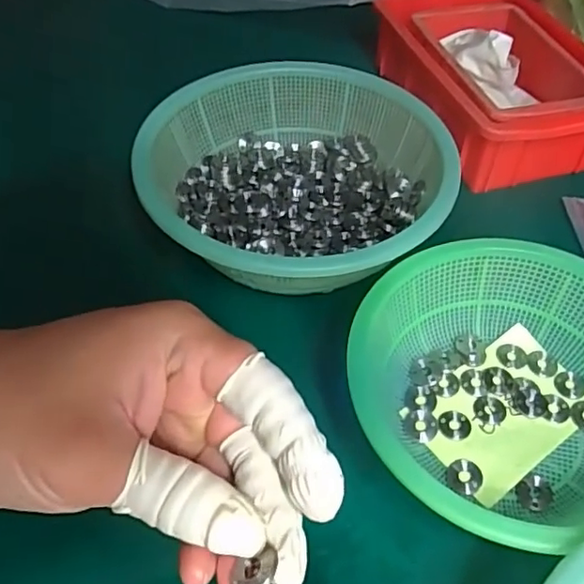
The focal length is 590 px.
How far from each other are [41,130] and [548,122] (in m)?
0.514

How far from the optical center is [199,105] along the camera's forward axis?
401mm

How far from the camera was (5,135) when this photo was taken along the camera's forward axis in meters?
0.659

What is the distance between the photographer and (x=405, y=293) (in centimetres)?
31.3

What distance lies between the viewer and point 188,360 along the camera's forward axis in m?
0.199

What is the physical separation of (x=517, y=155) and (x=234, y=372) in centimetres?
28.9

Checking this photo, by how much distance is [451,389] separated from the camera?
12.41 inches

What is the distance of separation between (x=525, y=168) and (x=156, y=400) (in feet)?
1.064

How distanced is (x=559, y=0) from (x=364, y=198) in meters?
0.274

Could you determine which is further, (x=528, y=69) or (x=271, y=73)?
(x=528, y=69)

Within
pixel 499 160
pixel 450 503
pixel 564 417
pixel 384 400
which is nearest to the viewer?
pixel 450 503

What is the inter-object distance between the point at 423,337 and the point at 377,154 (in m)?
0.151

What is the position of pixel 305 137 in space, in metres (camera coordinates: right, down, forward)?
(0.011, -0.114, 0.441)

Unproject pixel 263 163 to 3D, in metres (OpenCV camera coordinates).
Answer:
(-0.019, -0.090, 0.425)

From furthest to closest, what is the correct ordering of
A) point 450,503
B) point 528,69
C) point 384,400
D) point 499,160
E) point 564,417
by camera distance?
point 528,69, point 499,160, point 564,417, point 384,400, point 450,503

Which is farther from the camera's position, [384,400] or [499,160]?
[499,160]

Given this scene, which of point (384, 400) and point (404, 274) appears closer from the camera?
point (384, 400)

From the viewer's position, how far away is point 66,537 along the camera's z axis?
27.2 cm

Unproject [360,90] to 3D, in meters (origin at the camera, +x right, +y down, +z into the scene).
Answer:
(0.048, -0.141, 0.414)

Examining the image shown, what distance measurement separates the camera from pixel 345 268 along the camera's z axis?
11.80 inches

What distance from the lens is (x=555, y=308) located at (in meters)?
0.326

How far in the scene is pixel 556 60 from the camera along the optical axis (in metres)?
0.455

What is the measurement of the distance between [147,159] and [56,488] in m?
0.210
